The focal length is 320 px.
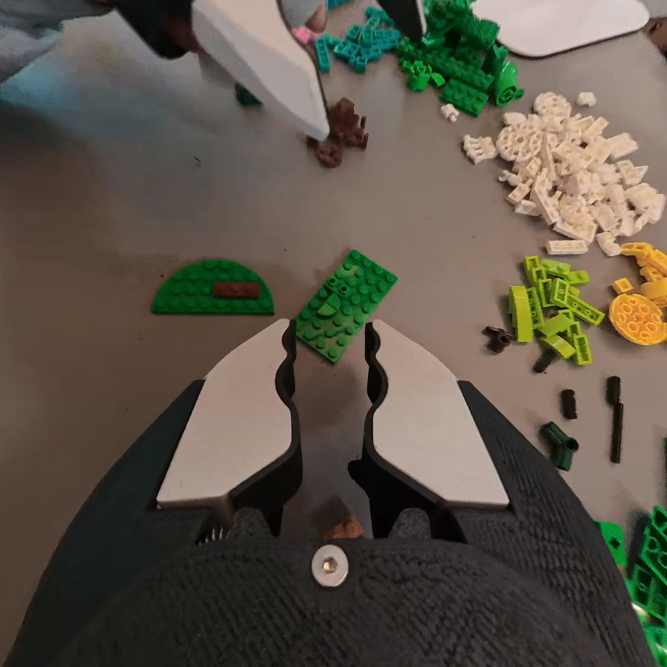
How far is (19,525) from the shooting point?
13.3 cm

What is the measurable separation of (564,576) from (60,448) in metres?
0.19

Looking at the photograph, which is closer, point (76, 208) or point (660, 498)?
point (660, 498)

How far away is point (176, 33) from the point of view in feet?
0.41

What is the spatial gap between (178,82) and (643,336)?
0.34 metres

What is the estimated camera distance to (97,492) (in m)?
0.06

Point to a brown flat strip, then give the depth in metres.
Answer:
(237, 290), 0.172 metres

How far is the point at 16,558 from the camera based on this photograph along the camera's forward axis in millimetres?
129

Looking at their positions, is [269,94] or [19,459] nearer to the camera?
[269,94]

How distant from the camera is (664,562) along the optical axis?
14.0 centimetres

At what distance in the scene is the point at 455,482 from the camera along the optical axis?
65 millimetres

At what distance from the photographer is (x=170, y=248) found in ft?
0.61

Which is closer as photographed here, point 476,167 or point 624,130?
point 476,167

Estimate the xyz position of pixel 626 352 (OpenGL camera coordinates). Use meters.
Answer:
(0.169, -0.012, -0.184)

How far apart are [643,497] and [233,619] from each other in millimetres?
206

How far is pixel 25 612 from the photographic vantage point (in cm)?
12.2

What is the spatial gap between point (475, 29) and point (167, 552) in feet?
1.21

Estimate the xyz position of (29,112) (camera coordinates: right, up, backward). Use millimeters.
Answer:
(-199, 144, -214)
